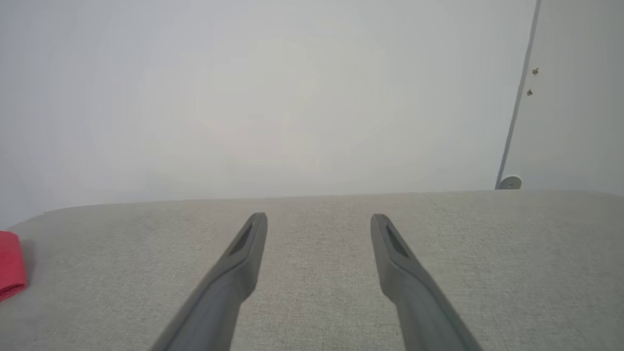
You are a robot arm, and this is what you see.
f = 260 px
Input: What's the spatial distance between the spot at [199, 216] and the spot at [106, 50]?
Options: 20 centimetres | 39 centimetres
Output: 39 centimetres
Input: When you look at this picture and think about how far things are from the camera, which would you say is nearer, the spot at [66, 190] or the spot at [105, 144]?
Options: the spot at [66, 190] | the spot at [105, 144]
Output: the spot at [105, 144]
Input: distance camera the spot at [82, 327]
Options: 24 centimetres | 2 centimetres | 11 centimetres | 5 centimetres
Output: 24 centimetres
